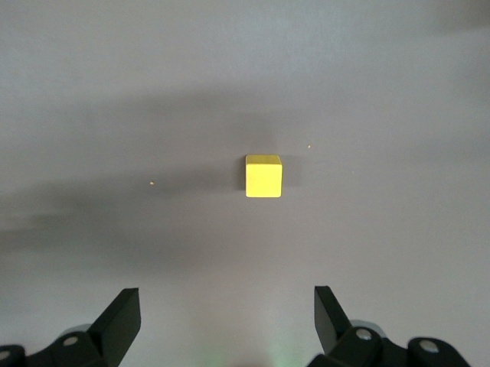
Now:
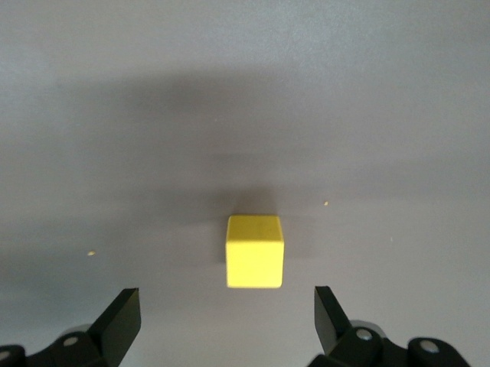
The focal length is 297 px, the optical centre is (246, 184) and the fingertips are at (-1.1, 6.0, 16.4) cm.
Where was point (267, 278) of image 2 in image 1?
[271, 190]
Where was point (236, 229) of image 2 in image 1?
[251, 159]
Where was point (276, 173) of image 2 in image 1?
[275, 127]
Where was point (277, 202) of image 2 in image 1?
[276, 146]
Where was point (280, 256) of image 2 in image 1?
[280, 174]
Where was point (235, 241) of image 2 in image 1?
[251, 164]
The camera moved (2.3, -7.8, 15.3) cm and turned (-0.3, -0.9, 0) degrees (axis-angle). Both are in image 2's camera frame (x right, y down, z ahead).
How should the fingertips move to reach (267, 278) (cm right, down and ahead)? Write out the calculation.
Same point in image 1: (271, 190)
Lens distortion: small
Corrected for the turn = (271, 190) rotated by (0.3, 0.9, 0) degrees = (276, 188)
Parallax in y = 188 − 278 = -90 px
Pixels from centre = 188 − 184 = 4 px
Depth = (focal length × move down − pixels from centre × move ahead) ÷ parallax = (297 × (-7.8) − 4 × 15.3) ÷ (-90) = (-2316.6 − 61.2) ÷ (-90) = -2377.8 ÷ (-90) = 26.4 cm
Right of the camera = (x − centre x) × depth ÷ focal length = (267 − 246) × 26.4 ÷ 297 = 1.9 cm
Down from the camera = (y − centre y) × depth ÷ focal length = (278 − 184) × 26.4 ÷ 297 = 8.4 cm
Offset = (right, down, depth) − fingertips = (1.9, 8.4, 26.4) − (-1.1, 6.0, 16.4) = (3.0, 2.4, 10.0) cm
Is that point where the fingertips would close? no
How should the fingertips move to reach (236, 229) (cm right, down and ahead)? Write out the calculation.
Same point in image 1: (251, 159)
Lens distortion: small
Corrected for the turn = (251, 159) rotated by (0.3, 0.9, 0) degrees = (256, 157)
Parallax in y = 157 − 229 = -72 px
Pixels from centre = 157 − 184 = -27 px
Depth = (focal length × move down − pixels from centre × move ahead) ÷ parallax = (297 × (-7.8) − (-27) × 15.3) ÷ (-72) = (-2316.6 − (-413.1)) ÷ (-72) = -1903.5 ÷ (-72) = 26.4 cm
Right of the camera = (x − centre x) × depth ÷ focal length = (236 − 246) × 26.4 ÷ 297 = -0.9 cm
Down from the camera = (y − centre y) × depth ÷ focal length = (229 − 184) × 26.4 ÷ 297 = 4.0 cm
Offset = (right, down, depth) − fingertips = (-0.9, 4.0, 26.4) − (-1.1, 6.0, 16.4) = (0.2, -2.0, 10.0) cm
Is that point where the fingertips would close? no
